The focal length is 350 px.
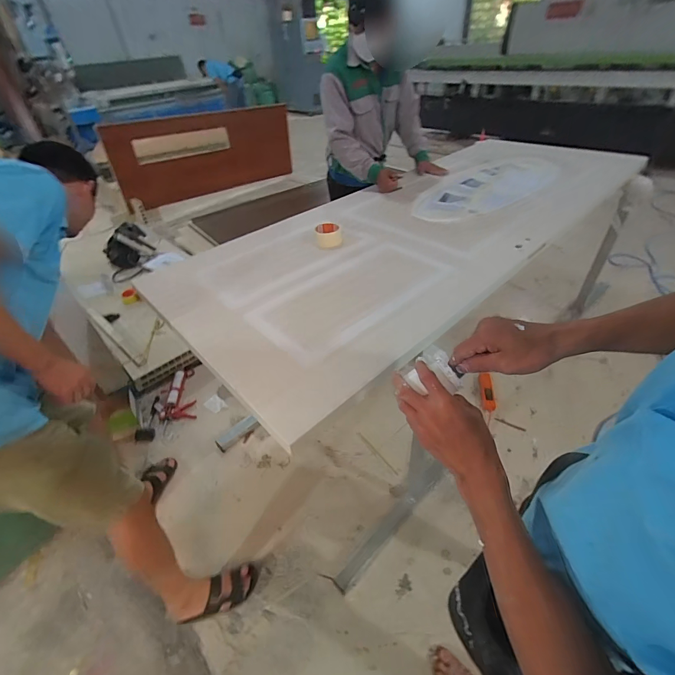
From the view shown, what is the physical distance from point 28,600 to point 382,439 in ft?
4.483

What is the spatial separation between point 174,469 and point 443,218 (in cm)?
152.6

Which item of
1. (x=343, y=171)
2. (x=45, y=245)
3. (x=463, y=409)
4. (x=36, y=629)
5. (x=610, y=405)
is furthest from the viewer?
(x=343, y=171)

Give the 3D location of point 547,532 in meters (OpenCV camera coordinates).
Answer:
(0.228, 0.212, 0.378)

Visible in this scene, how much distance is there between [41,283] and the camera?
32.14 inches

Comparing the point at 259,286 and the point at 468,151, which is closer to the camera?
the point at 259,286

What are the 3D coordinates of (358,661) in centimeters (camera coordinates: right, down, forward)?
(6.1, 95.2, 102.2)

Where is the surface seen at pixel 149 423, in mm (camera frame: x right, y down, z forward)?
(-924, 425, 1711)

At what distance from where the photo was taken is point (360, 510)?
135.3 centimetres

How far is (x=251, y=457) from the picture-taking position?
1.539m

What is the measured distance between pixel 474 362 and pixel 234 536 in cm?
130.4

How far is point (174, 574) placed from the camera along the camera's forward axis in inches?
41.55

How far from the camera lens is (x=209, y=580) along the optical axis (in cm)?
109.9

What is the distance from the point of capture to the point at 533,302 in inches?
90.61

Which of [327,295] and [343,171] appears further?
[343,171]

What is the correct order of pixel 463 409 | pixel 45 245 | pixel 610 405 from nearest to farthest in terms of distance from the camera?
pixel 463 409 < pixel 45 245 < pixel 610 405

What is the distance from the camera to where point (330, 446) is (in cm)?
152.3

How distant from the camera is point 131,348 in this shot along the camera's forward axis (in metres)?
2.098

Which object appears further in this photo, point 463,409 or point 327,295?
point 327,295

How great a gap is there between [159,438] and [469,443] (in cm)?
165.1

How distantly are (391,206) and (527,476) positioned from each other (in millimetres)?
1228

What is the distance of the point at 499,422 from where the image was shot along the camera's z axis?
1.560m

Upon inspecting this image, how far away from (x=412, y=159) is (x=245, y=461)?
1631 millimetres
